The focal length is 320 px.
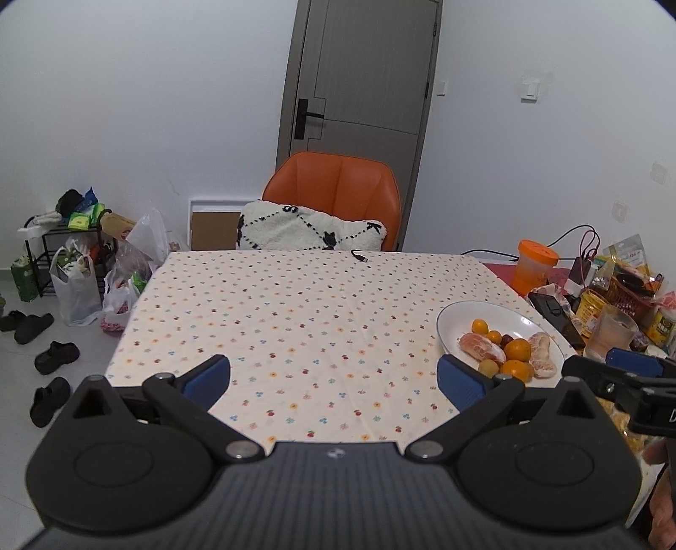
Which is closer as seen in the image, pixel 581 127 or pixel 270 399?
pixel 270 399

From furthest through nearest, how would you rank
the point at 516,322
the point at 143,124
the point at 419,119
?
the point at 419,119 → the point at 143,124 → the point at 516,322

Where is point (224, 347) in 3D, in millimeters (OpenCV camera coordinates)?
(-136, 81, 366)

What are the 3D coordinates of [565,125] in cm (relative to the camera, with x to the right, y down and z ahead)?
(85.0, -58.2, 82.3)

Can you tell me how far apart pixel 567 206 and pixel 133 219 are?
2170 millimetres

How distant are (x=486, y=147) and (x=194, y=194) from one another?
1.58m

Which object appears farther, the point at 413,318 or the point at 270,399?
the point at 413,318

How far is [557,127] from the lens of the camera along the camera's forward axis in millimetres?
859

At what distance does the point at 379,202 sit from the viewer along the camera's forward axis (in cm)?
103.2

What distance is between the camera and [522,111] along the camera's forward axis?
1014 millimetres

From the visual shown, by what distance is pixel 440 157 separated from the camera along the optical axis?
1.65 m

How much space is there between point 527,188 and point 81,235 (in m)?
2.26

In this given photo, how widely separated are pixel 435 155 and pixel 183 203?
151.0 cm

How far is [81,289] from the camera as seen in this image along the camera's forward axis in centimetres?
124.5

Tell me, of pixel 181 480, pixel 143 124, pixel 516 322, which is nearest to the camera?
pixel 181 480

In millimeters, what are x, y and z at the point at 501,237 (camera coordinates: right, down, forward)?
(732, -200, 1247)

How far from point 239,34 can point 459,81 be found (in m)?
1.23

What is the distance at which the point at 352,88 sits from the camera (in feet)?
5.10

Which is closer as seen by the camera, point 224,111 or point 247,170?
point 224,111

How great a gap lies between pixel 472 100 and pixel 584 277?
3.735 feet

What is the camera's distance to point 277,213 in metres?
0.97

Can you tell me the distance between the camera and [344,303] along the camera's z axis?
49.1 cm

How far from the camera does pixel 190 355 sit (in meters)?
0.34
